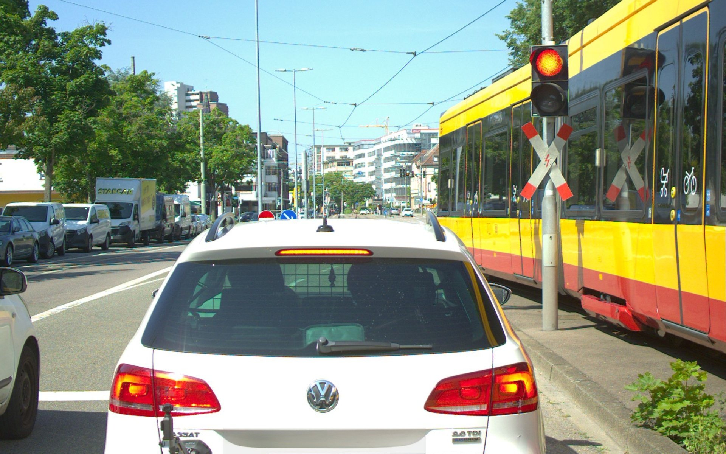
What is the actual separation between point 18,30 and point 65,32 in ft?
77.3

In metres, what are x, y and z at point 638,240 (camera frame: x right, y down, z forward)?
(2.48, 0.16, 11.56)

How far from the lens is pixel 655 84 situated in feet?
43.7

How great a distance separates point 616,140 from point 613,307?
1722 millimetres

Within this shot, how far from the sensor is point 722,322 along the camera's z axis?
362 inches

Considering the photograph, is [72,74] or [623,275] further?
[72,74]

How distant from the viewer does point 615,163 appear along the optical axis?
1339 cm

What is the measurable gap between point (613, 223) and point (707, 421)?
205 inches

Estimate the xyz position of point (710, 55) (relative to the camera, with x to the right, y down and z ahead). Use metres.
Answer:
(2.56, -1.22, 9.49)

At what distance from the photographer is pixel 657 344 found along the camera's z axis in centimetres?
1249

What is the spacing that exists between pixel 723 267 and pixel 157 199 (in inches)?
2094

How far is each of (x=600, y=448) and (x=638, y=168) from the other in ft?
19.8

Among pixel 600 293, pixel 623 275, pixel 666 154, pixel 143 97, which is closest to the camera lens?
pixel 666 154

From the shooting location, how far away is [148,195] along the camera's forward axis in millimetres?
59144

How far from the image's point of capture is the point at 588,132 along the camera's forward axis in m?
13.3

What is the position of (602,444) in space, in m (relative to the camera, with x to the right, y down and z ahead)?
(1.53, 1.40, 8.20)

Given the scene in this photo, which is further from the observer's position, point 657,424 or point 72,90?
point 72,90

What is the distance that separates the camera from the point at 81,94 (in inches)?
2197

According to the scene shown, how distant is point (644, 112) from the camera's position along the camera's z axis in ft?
38.8

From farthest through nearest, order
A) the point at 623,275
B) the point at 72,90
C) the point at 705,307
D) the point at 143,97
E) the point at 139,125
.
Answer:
the point at 143,97 → the point at 139,125 → the point at 72,90 → the point at 623,275 → the point at 705,307

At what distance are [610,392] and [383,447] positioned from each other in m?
5.34

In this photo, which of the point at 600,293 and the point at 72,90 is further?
the point at 72,90

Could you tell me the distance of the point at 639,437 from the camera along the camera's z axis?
7770 millimetres
